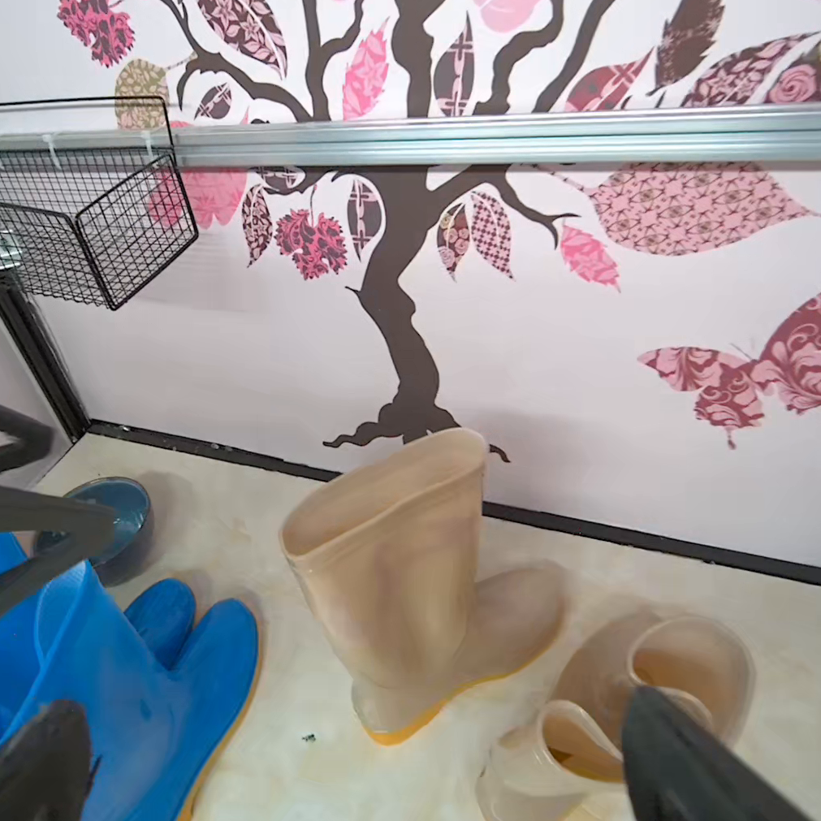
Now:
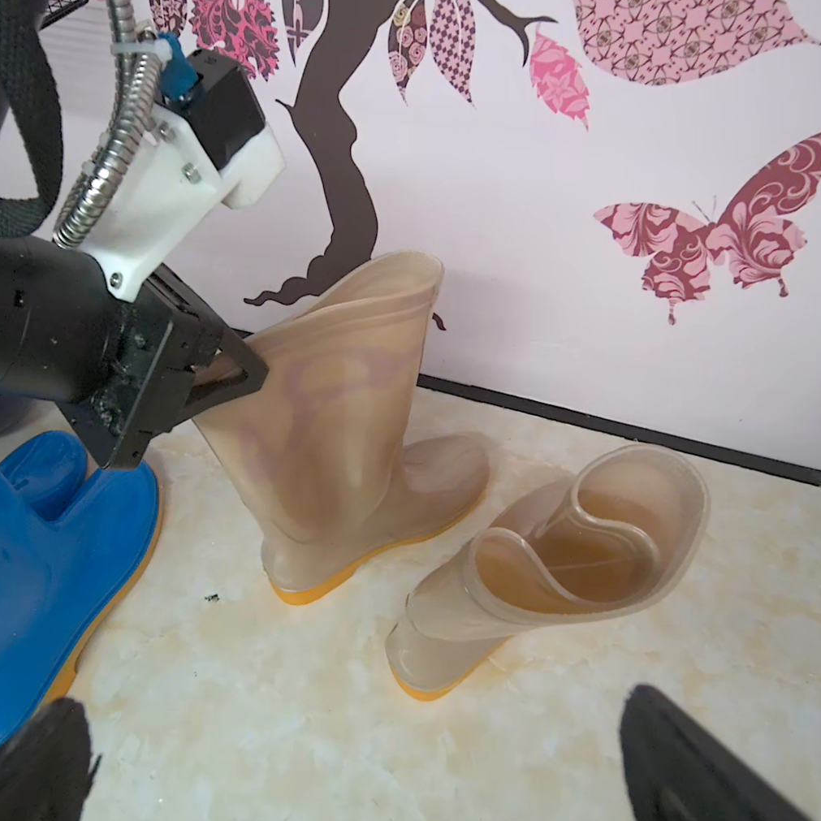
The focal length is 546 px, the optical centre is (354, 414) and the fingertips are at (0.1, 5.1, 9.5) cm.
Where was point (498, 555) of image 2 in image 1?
[561, 730]
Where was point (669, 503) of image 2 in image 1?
[721, 667]
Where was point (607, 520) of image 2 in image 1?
[665, 691]
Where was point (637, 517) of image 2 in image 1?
[692, 680]
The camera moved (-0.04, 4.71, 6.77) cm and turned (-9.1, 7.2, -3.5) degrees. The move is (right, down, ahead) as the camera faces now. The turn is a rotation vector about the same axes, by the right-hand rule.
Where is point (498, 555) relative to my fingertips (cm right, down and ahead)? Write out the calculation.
Same point in image 1: (561, 730)
Lens distortion: small, but non-square pixels can throw off triangulation
Depth by eye: about 22.7 cm
Right of the camera: about 6.0 cm
Down from the camera: about 5.5 cm
From the fingertips = (right, down, depth) - fingertips = (6.0, 5.5, 22.7) - (0.1, 5.1, 9.5) = (5.9, 0.4, 13.2) cm
Is that point where the fingertips would close? no
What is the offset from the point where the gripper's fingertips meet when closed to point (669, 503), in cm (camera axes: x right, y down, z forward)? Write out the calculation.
Same point in image 1: (721, 667)
Lens distortion: small, but non-square pixels can throw off triangulation
Depth by eye: about 25.2 cm
Right of the camera: about 14.6 cm
Down from the camera: about 3.8 cm
From the fingertips = (right, down, depth) - fingertips = (14.6, 3.8, 25.2) - (0.1, 5.1, 9.5) = (14.5, -1.3, 15.7) cm
Is that point where the fingertips would close? no
